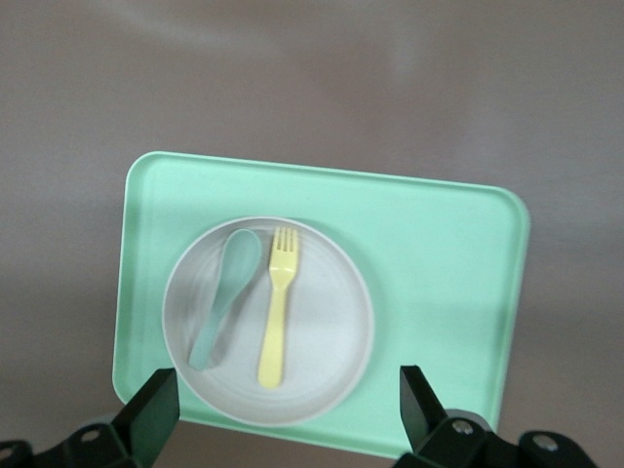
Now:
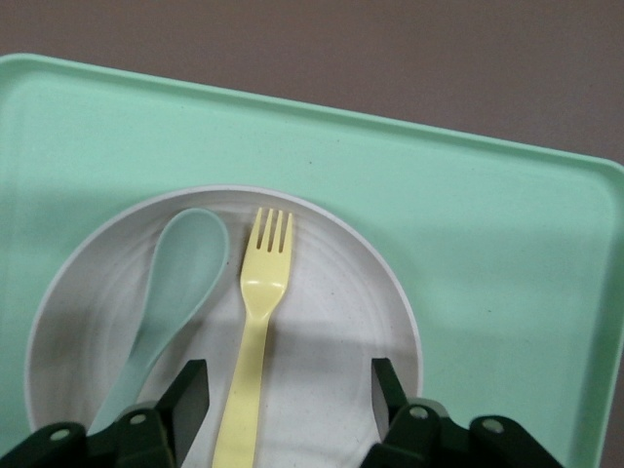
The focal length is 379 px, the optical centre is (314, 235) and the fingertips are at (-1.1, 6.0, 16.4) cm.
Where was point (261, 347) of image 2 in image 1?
[281, 305]
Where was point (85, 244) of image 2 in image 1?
[188, 250]
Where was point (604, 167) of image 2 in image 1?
[498, 192]
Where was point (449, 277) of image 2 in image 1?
[397, 264]
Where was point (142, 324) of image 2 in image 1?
[217, 292]
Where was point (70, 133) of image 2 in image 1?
[178, 189]
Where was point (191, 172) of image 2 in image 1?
[240, 207]
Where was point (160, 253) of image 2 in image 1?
[225, 254]
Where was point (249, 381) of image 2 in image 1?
[275, 324]
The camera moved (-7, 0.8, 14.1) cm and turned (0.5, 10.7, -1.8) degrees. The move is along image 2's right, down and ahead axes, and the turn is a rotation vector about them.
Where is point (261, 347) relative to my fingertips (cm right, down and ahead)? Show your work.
In image 1: (281, 305)
Lens distortion: small
Without the rotation = (281, 305) rotated by (-0.5, -10.7, 1.8) degrees = (205, 309)
Shift in x = 205 - 261 = -56 px
Pixels from centre = 205 - 314 = -109 px
Depth = (focal length * move right - pixels from centre * move ahead) / shift = (379 * (-7) - (-109) * 14.1) / (-56) = (-2653 - (-1536.9)) / (-56) = -1116.1 / (-56) = 19.9 cm
Right of the camera = (x - centre x) * depth / focal length = (261 - 314) * 19.9 / 379 = -2.8 cm
Down from the camera = (y - centre y) * depth / focal length = (347 - 235) * 19.9 / 379 = 5.9 cm
Offset = (right, down, depth) - fingertips = (-2.8, 5.9, 19.9) - (-1.1, 6.0, 16.4) = (-1.7, -0.1, 3.5) cm
Would closing now pinch that exact spot? no
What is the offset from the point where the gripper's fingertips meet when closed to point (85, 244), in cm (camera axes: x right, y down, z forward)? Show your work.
In image 1: (188, 250)
Lens distortion: small
Without the rotation = (188, 250) rotated by (-0.5, -10.7, 1.8) degrees = (103, 249)
Shift in x = 103 - 85 = 18 px
Pixels from centre = 103 - 314 = -211 px
Depth = (focal length * move right - pixels from centre * move ahead) / shift = (379 * (-7) - (-211) * 14.1) / 18 = (-2653 - (-2975.1)) / 18 = 322.1 / 18 = 17.9 cm
Right of the camera = (x - centre x) * depth / focal length = (85 - 314) * 17.9 / 379 = -10.8 cm
Down from the camera = (y - centre y) * depth / focal length = (244 - 235) * 17.9 / 379 = 0.4 cm
Offset = (right, down, depth) - fingertips = (-10.8, 0.4, 17.9) - (-1.1, 6.0, 16.4) = (-9.7, -5.6, 1.5) cm
Would closing now pinch that exact spot? no
